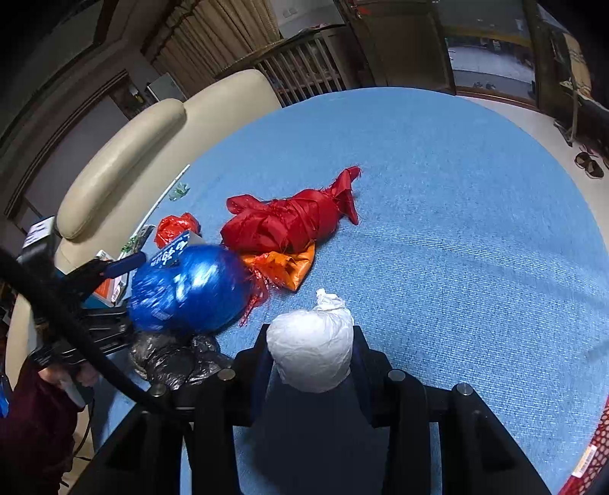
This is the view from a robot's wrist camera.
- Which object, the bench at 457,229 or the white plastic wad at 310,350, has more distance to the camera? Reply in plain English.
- I'd go with the bench.
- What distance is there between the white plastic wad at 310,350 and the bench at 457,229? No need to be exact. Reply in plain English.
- Looks like 14cm.
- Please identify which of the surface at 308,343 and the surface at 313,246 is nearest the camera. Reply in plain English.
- The surface at 308,343 is closer to the camera.
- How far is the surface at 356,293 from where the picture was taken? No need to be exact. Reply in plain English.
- The surface at 356,293 sits about 16cm away.
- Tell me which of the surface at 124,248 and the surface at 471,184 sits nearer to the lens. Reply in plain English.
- The surface at 471,184 is nearer.
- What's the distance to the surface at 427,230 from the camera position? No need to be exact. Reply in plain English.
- Its depth is about 16cm.
